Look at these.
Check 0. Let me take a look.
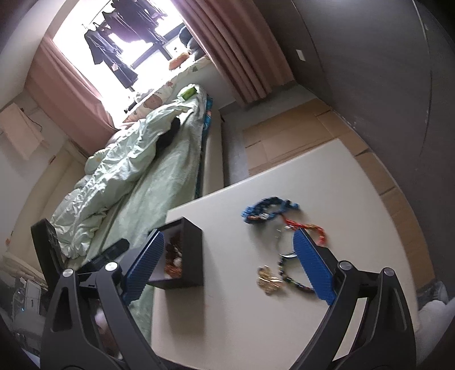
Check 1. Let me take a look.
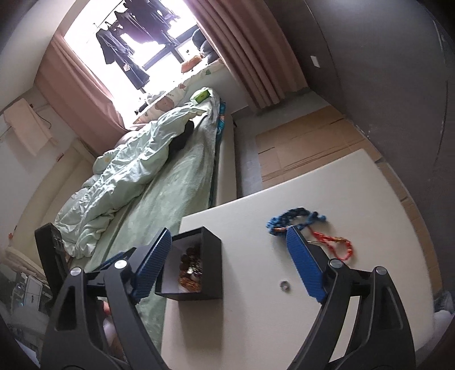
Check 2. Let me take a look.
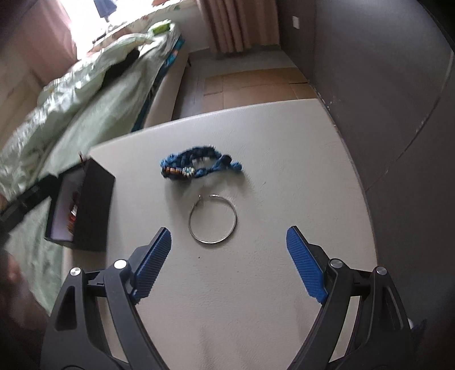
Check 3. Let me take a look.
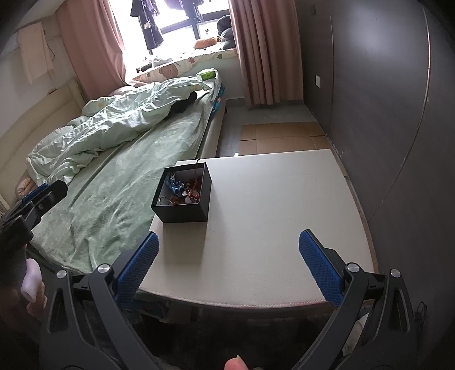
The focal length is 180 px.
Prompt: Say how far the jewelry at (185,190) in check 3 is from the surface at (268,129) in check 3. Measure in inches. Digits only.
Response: 46.4

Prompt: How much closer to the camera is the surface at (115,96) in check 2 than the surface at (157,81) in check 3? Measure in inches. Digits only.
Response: 46.7

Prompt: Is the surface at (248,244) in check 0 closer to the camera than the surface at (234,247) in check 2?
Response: no

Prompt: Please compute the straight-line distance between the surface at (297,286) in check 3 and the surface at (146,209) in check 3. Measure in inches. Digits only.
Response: 15.0

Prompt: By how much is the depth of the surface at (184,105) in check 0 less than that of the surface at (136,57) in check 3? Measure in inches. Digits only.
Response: 28.8

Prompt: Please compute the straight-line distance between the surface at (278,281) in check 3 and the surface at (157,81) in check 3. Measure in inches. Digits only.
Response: 81.6

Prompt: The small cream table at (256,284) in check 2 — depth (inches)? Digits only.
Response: 5.4

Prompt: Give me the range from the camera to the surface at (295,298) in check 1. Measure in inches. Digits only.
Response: 7.5

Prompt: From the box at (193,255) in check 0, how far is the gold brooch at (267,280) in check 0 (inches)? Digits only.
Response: 5.3

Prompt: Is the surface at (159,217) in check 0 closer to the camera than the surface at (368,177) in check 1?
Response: no

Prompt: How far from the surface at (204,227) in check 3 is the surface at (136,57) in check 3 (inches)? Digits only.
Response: 111.5

